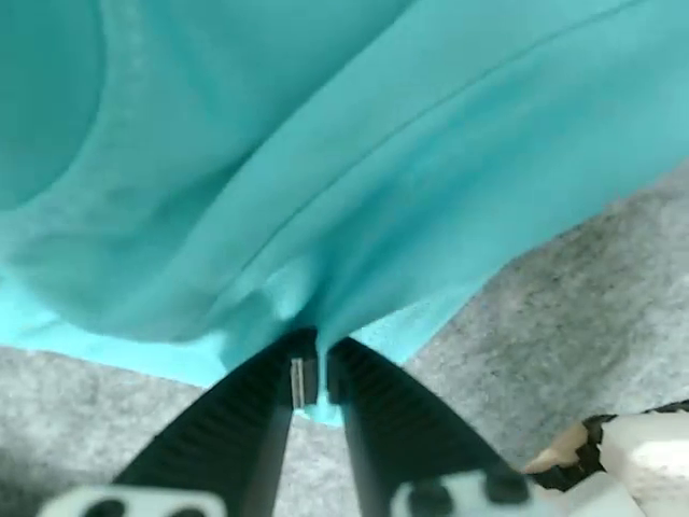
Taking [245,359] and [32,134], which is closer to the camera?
[32,134]

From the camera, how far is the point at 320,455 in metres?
0.160

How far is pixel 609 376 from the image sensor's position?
17.2 centimetres

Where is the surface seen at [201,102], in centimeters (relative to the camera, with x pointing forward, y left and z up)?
(9.1, 2.6, 2.9)

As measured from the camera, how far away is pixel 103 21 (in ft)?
0.269

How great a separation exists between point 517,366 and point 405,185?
0.273ft

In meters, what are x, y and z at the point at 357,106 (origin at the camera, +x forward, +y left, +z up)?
(0.096, -0.003, 0.030)

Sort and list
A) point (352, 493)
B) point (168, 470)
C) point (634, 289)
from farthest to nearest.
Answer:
point (352, 493) > point (634, 289) > point (168, 470)

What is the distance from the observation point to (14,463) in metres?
0.132

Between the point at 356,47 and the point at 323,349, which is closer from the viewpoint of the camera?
the point at 356,47

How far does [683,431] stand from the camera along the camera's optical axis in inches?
7.14

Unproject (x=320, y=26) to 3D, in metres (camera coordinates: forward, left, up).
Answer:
(0.088, 0.004, 0.042)

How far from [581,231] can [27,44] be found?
132 millimetres

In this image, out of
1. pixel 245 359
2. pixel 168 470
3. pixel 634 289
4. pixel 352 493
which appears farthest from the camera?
pixel 352 493

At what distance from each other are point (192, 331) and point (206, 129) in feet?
0.157

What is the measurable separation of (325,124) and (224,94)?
2.0 cm

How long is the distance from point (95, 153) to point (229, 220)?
2.8 cm

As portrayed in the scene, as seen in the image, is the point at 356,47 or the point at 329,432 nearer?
the point at 356,47

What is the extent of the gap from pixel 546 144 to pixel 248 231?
69 mm

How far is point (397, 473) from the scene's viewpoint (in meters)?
0.084

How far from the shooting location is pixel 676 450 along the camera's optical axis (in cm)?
18.1

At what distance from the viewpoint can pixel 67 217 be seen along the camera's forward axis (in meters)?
0.096

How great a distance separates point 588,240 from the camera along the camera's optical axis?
0.135m
